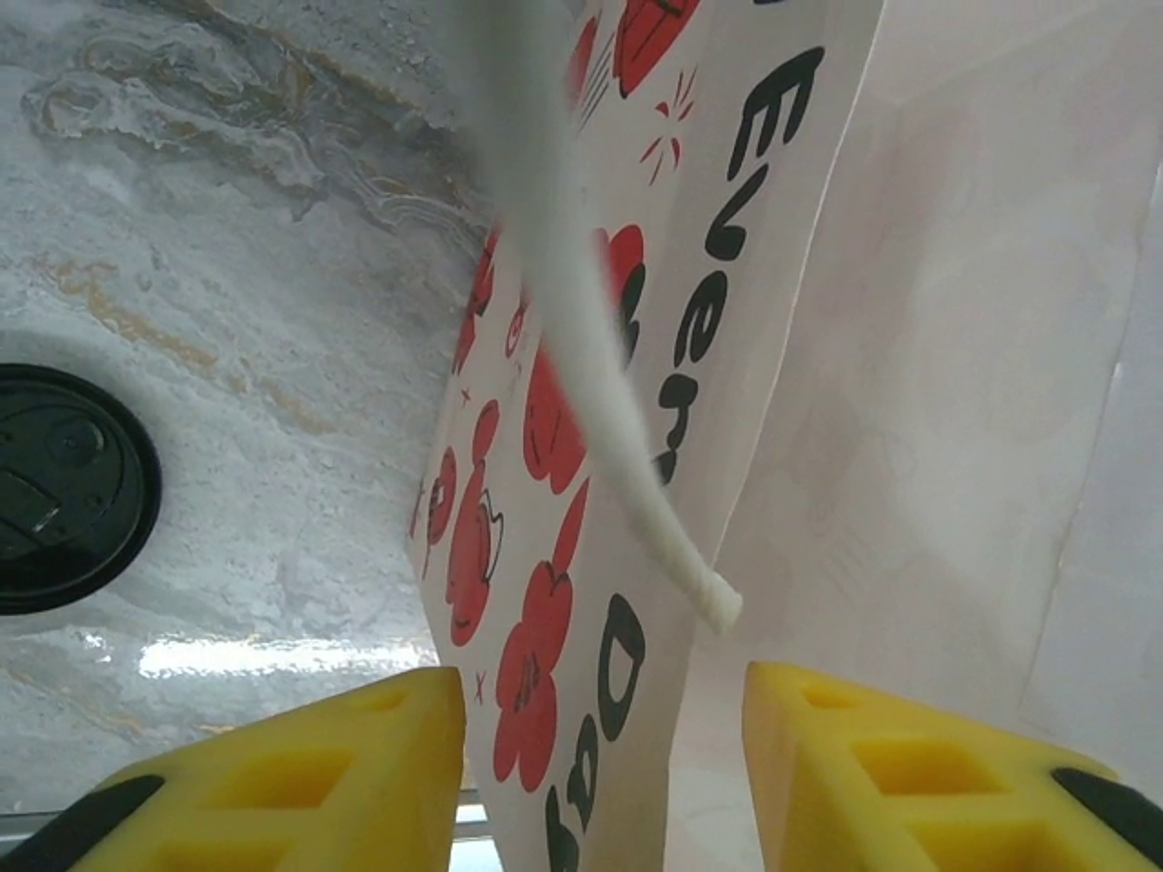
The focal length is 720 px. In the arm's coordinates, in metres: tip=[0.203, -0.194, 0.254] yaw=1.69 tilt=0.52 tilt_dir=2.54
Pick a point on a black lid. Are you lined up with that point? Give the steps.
Black lid: at (79, 458)
Spot straight below the gripper: (598, 703)
Gap right in the picture ≈ -0.125 m
Gap up in the picture ≈ 0.016 m
Picture right, in the arm's axes = (cos(yaw), sin(yaw)) = (cos(1.69), sin(1.69)) = (-0.119, 0.993)
Picture up, in the arm's axes = (-sin(yaw), cos(yaw)) = (-0.993, -0.119)
Move = gap right · picture right + gap up · picture up = -0.125 · (-0.119, 0.993) + 0.016 · (-0.993, -0.119) = (-0.001, -0.126) m
New position = tip + move = (0.203, -0.194) + (-0.001, -0.126) = (0.202, -0.320) m
Distance to move = √((-0.001)² + (-0.126)²) = 0.126 m
Lined up (within 0.02 m)? 0.126 ≥ 0.02, so no
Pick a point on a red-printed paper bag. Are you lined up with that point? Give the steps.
Red-printed paper bag: at (713, 108)
Spot straight below the gripper: (598, 703)
Gap right in the picture ≈ 0.025 m
Gap up in the picture ≈ 0.085 m
Picture right, in the arm's axes = (cos(yaw), sin(yaw)) = (cos(1.69), sin(1.69)) = (-0.119, 0.993)
Picture up, in the arm's axes = (-sin(yaw), cos(yaw)) = (-0.993, -0.119)
Move = gap right · picture right + gap up · picture up = 0.025 · (-0.119, 0.993) + 0.085 · (-0.993, -0.119) = (-0.087, 0.015) m
New position = tip + move = (0.203, -0.194) + (-0.087, 0.015) = (0.116, -0.179) m
Distance to move = √((-0.087)² + 0.015²) = 0.088 m
Lined up (within 0.02 m)? 0.088 ≥ 0.02, so no
